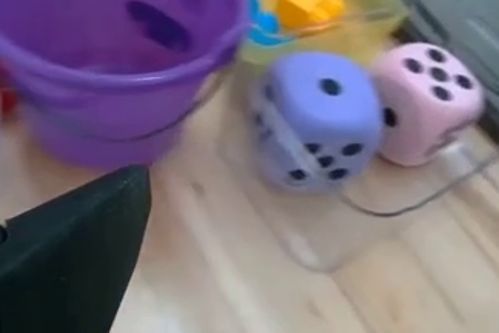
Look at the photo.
In this photo, which edge of the purple die at (313, 97) faces toward the pink die at (430, 90): right or left?
(a) left (b) right

(b) right

If this photo were rotated a quarter turn counterclockwise, would the purple die at (313, 97) end up above or below the pink die at (430, 90)?
(a) below (b) above

(a) below

